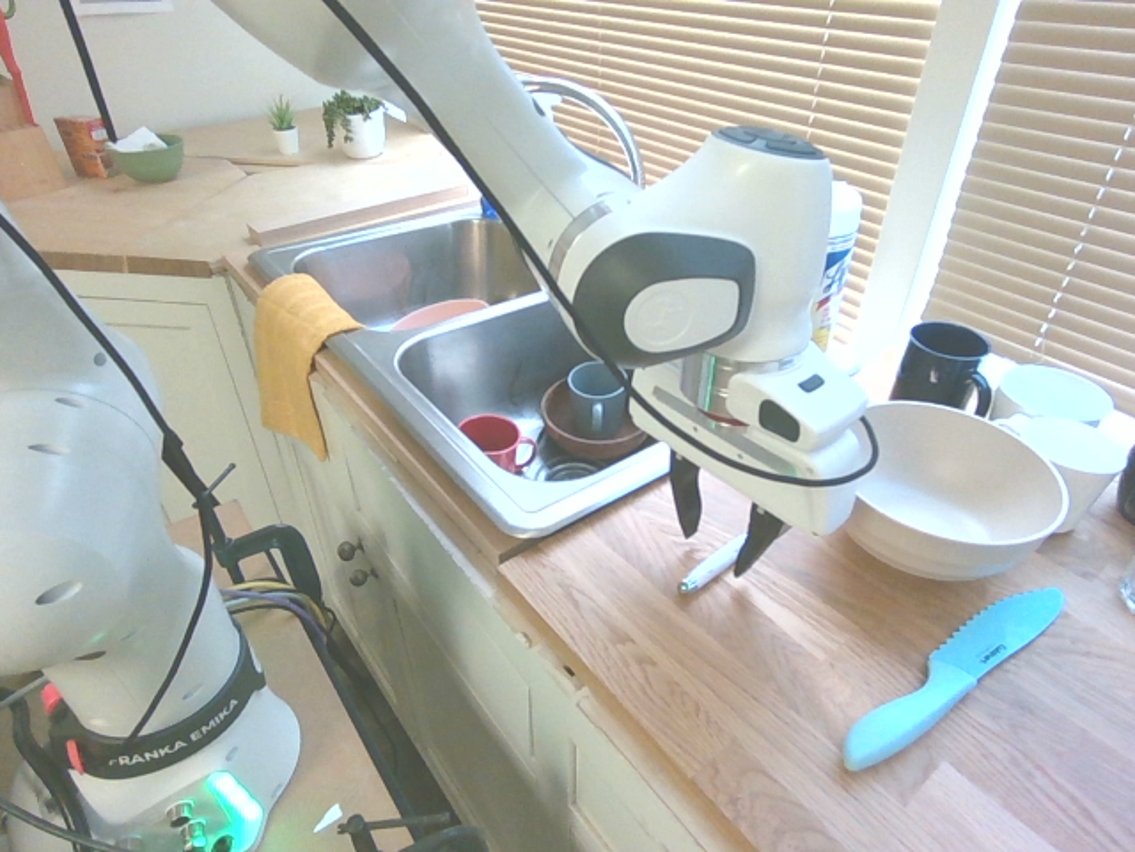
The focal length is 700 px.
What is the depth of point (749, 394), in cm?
45.6
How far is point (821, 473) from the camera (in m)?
0.449
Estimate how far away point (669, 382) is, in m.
0.546
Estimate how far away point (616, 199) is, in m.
0.413
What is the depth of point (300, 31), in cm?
28.0
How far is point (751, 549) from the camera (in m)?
0.556
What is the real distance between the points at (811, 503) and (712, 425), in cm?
9.5
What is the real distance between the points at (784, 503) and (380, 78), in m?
0.365
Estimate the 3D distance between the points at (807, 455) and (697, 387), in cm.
8.5
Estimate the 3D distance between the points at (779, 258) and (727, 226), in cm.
4.0
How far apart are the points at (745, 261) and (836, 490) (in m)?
0.168
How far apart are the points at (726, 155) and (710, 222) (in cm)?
3.9
